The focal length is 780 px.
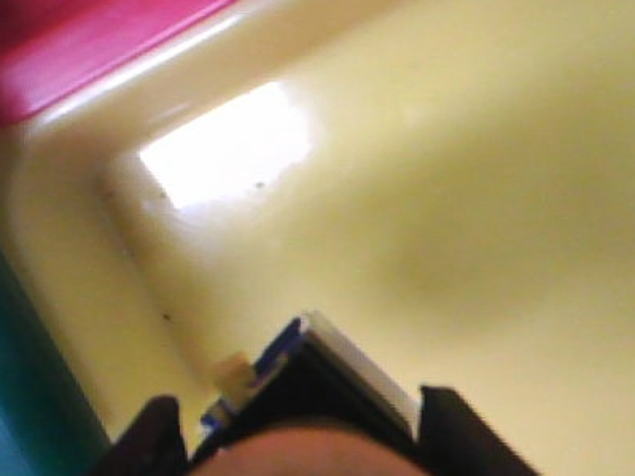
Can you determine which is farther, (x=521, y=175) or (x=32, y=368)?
(x=521, y=175)

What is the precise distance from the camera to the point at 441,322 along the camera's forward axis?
213 mm

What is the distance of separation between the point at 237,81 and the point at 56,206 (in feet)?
0.179

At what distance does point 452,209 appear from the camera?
0.679ft

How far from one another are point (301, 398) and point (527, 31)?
0.120 meters

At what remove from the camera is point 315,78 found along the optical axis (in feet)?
0.663

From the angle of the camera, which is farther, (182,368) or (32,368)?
(182,368)

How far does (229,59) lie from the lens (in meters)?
0.184

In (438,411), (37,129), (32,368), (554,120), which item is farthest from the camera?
(554,120)

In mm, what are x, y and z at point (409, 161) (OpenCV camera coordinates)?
(24, -20, 205)

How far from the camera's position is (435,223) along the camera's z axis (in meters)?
0.208

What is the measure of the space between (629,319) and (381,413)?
108mm

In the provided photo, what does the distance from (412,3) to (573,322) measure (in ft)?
0.305

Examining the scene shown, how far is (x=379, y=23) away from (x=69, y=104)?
79 mm

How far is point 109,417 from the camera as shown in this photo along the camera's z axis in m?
0.175

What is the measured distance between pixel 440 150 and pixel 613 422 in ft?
0.288

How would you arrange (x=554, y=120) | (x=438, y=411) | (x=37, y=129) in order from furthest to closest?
(x=554, y=120) → (x=37, y=129) → (x=438, y=411)

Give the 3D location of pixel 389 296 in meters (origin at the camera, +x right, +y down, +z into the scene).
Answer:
(0.019, 0.016, 0.212)

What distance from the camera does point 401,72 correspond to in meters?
0.201

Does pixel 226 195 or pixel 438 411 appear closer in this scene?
pixel 438 411

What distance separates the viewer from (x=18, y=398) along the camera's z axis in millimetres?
153

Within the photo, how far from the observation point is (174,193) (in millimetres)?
210

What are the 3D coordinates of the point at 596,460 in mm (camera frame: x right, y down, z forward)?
(76, 61, 218)
